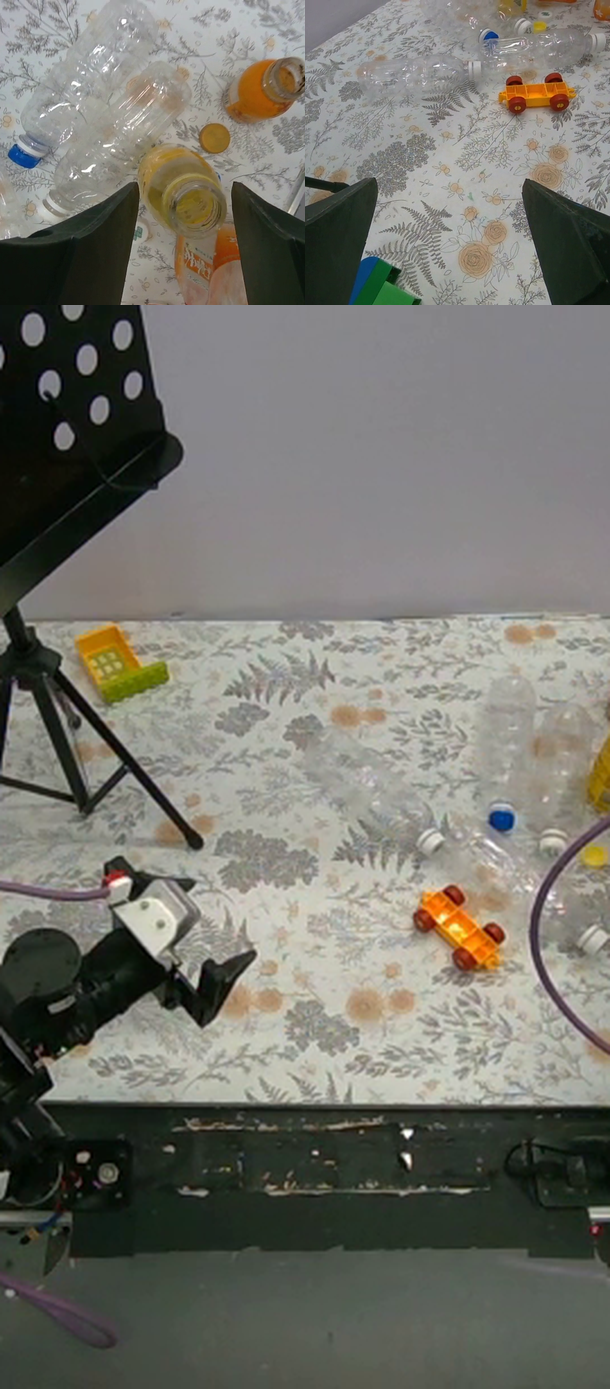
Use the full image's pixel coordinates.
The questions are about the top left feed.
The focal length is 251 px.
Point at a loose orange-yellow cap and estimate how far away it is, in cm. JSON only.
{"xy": [213, 138], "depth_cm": 32.2}
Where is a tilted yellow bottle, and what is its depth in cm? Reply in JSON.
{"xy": [188, 204], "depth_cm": 16.1}
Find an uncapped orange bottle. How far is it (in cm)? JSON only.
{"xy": [267, 89], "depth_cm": 23.9}
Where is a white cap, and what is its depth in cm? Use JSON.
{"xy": [51, 204], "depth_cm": 26.1}
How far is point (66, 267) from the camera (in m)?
0.061
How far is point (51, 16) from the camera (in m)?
0.299
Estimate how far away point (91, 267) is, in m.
0.076
